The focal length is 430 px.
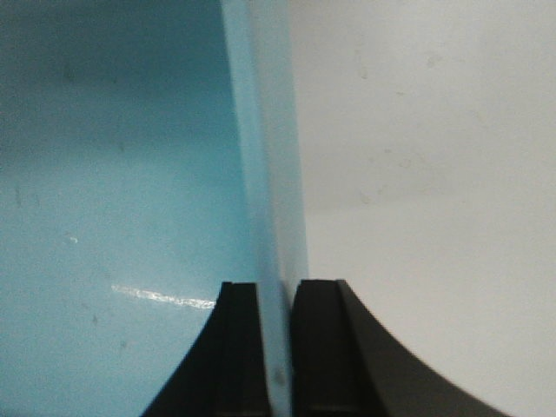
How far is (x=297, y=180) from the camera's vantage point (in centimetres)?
26.3

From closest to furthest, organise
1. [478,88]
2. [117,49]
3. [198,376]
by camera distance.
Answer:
[198,376] → [117,49] → [478,88]

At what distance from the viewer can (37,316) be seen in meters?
0.211

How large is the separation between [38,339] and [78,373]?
0.085 feet

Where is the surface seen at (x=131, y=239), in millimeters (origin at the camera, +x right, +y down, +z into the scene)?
(-68, 21, 200)

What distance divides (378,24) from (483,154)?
0.102 meters

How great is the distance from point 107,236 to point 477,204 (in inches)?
8.60

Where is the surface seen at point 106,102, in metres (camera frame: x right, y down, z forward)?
(-0.077, -0.041, 0.193)

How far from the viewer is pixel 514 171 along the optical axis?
26.6 centimetres

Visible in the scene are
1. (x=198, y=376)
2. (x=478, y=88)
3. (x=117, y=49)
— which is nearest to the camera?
(x=198, y=376)

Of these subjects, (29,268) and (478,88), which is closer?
(29,268)

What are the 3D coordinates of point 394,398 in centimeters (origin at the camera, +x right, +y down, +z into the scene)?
(1.8, 3.1, 6.6)

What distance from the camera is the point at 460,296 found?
11.40 inches

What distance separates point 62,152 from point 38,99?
2.6 cm

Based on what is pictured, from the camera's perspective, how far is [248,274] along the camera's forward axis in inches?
7.72

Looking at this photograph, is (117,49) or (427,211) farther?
(427,211)

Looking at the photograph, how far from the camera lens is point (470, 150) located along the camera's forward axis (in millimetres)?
268

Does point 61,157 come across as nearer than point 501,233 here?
Yes

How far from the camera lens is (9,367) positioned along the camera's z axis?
214 mm

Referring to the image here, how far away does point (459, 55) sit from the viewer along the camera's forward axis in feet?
0.844

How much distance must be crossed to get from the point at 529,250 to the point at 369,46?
163 mm

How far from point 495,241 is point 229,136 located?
0.190m

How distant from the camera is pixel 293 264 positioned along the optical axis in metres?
0.166
